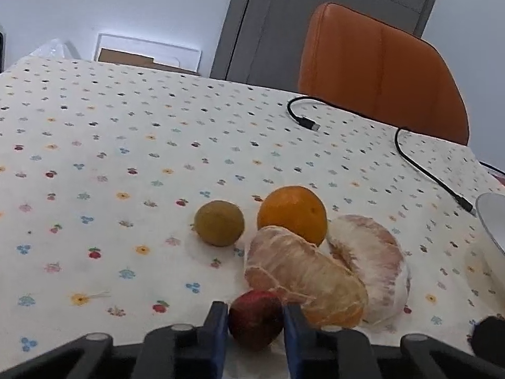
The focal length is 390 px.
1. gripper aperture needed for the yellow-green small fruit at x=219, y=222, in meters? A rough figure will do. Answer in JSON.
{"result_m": 0.03}
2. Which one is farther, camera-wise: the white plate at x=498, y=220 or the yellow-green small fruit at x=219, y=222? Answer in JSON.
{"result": "white plate"}
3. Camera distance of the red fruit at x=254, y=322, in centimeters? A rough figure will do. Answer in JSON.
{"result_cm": 14}
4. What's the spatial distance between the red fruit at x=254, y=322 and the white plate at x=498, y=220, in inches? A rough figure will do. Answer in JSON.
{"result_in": 12}
